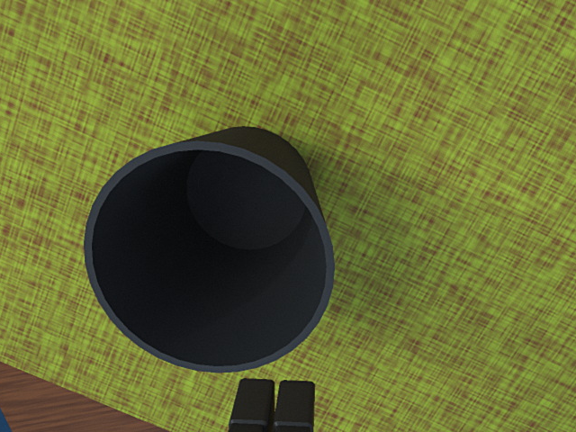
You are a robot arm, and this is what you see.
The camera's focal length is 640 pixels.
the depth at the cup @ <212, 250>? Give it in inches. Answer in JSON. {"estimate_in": 12.1}
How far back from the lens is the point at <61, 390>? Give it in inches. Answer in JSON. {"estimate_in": 14.4}
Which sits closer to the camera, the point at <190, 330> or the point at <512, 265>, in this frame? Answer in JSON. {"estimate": "point at <190, 330>"}
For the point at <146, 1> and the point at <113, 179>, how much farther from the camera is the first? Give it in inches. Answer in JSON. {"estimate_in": 2.4}
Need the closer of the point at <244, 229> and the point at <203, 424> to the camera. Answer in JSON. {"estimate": "point at <244, 229>"}
